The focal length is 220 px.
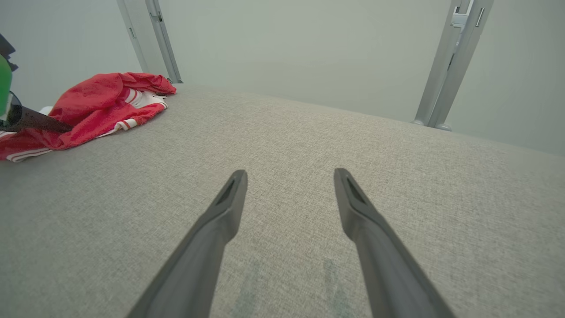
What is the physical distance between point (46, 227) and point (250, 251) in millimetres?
190

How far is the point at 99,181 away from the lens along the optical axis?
0.223 metres

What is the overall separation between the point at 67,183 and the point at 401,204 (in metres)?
0.331

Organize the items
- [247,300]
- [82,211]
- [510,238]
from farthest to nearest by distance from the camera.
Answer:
1. [82,211]
2. [510,238]
3. [247,300]

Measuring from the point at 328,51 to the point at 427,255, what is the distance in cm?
59.5

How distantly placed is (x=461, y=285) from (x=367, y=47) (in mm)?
573

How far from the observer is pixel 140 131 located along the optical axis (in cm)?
30.2

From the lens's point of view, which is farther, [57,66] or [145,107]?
[57,66]

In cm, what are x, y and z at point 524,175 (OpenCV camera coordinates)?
(23.9, 1.7, 20.5)

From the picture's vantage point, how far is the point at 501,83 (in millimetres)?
458

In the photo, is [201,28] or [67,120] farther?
[201,28]

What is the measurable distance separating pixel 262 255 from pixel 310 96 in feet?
2.085

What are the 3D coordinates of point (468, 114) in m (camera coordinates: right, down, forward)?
(0.453, -0.106, 0.519)

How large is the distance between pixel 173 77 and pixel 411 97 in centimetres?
96.6

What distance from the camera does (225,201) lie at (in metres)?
0.087

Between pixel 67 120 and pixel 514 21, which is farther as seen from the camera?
pixel 514 21

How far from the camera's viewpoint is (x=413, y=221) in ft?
0.534

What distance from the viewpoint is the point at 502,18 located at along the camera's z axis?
0.404 metres

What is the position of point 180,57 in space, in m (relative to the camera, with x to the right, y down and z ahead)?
(-0.441, -0.437, 0.936)

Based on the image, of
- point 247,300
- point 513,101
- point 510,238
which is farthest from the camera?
point 513,101

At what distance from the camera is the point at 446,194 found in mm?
184

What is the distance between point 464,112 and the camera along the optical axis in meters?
0.522

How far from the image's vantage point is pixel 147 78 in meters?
0.386
